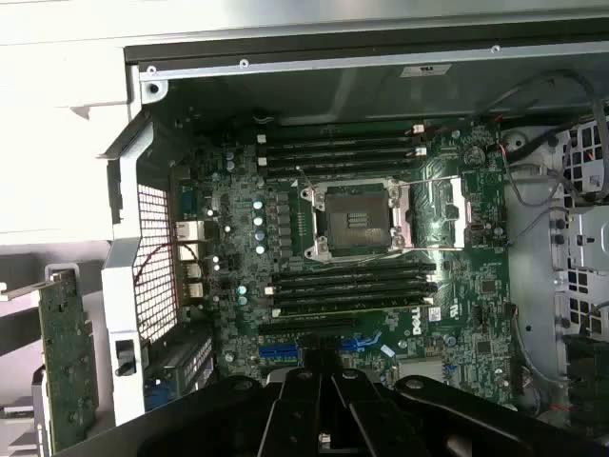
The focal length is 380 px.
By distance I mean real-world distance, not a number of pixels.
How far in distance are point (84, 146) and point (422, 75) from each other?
1.048 ft

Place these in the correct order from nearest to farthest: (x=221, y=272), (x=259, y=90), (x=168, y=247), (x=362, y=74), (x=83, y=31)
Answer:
(x=83, y=31) → (x=362, y=74) → (x=259, y=90) → (x=168, y=247) → (x=221, y=272)

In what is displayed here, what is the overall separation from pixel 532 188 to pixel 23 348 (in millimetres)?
531

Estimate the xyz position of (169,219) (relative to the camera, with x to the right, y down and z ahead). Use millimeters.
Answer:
(-112, -12, 314)

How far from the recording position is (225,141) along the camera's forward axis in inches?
13.76

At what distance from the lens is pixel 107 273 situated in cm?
20.1

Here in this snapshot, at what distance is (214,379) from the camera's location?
34.4 centimetres

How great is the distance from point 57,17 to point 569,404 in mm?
465

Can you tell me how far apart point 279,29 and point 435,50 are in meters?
0.086

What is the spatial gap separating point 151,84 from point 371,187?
21.4 cm

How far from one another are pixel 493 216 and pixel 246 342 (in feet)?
0.869

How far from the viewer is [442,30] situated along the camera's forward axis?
0.202 metres

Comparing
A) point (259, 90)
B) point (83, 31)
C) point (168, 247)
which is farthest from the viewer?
point (168, 247)

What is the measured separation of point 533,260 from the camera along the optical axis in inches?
14.65

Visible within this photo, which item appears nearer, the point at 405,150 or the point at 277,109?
the point at 277,109

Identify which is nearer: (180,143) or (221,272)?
(180,143)

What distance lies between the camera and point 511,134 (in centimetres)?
37.0

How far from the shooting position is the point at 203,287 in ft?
1.121

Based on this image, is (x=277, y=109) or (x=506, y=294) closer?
(x=277, y=109)

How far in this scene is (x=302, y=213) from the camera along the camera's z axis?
13.89 inches

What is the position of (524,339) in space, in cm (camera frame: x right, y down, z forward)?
(22.0, 10.6, 37.0)

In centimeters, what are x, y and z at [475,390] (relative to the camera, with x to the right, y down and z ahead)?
(16.7, 15.3, 36.1)

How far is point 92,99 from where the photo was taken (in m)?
0.200
